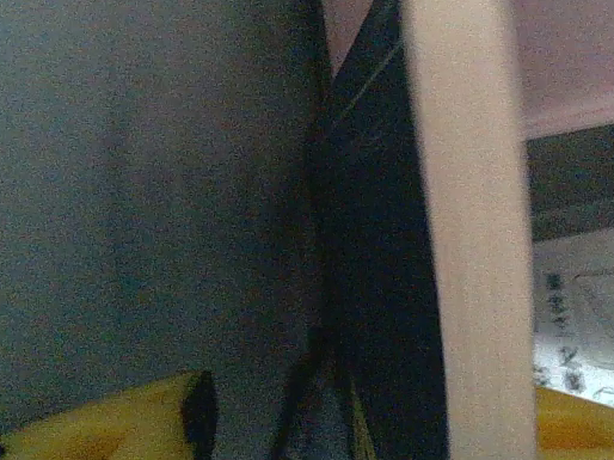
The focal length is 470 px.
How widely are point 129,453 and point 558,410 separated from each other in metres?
0.063

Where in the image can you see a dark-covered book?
[382,284]

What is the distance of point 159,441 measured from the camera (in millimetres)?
67

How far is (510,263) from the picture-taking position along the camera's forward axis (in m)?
0.043

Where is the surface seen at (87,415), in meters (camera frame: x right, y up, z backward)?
(-0.034, -0.029, -0.074)

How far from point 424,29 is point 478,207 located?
0.017 metres

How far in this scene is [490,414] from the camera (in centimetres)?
4.6

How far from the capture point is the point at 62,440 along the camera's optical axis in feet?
0.226

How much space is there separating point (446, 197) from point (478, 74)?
0.037ft

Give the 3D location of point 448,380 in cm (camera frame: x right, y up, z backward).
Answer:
(1.4, -1.5, -4.6)

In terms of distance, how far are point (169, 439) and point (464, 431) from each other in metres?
0.044

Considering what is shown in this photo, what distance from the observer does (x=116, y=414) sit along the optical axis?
75mm

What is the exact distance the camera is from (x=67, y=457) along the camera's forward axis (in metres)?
0.068

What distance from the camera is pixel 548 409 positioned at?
0.072 m

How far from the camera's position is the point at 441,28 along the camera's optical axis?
0.131 feet
